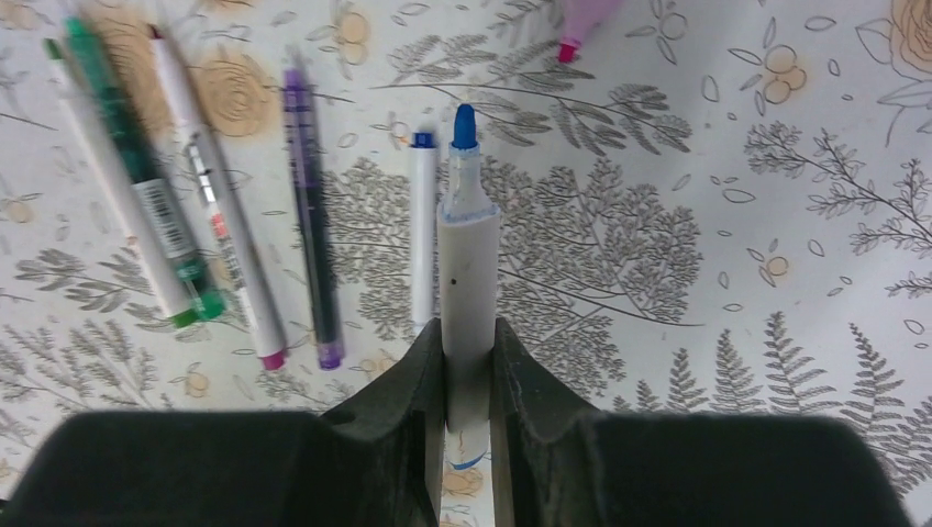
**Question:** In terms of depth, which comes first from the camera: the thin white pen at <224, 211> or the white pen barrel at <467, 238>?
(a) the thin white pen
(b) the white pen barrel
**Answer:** (b) the white pen barrel

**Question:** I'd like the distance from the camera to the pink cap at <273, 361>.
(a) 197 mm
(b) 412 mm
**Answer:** (a) 197 mm

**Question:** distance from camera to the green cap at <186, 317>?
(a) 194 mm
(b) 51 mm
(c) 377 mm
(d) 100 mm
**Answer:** (a) 194 mm

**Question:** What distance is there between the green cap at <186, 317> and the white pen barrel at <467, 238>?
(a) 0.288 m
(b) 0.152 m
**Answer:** (b) 0.152 m

